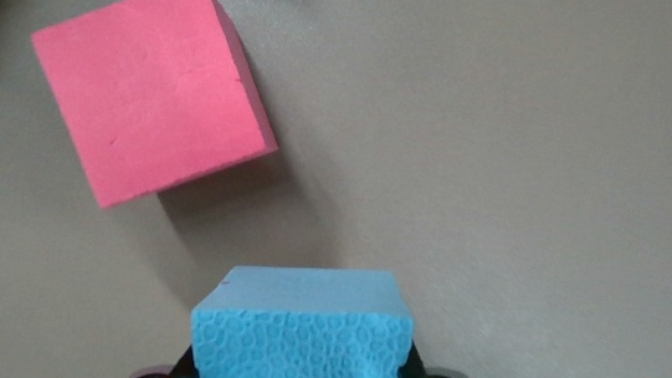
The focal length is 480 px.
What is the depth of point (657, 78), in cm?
22.4
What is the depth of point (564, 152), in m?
0.22
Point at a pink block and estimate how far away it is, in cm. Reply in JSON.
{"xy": [149, 76], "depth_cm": 15.5}
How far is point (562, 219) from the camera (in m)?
0.23
